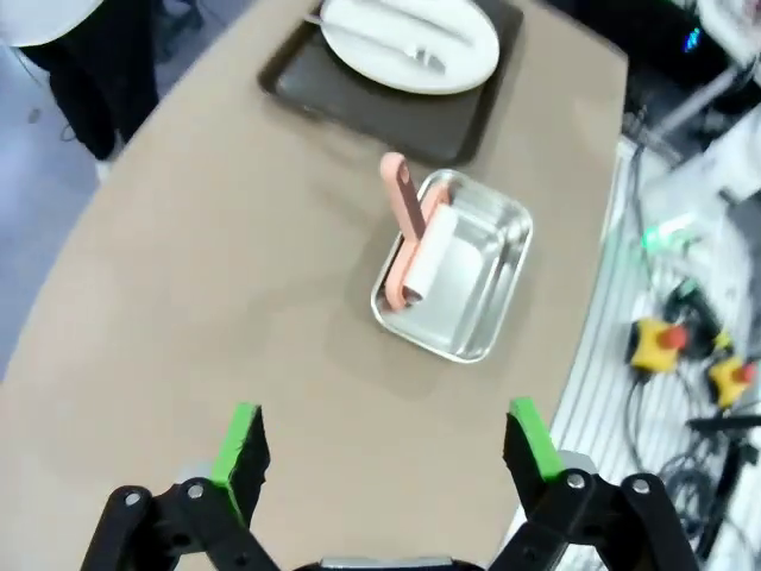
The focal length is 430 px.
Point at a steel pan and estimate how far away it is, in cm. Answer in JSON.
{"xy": [498, 252], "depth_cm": 48.5}
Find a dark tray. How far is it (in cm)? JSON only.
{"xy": [358, 107], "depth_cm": 50.6}
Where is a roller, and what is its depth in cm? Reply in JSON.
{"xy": [416, 238], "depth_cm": 40.3}
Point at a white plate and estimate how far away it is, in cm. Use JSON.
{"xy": [466, 50], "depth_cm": 55.0}
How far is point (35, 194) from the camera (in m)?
1.203
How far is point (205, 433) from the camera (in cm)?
39.5
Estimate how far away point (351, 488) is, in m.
0.404
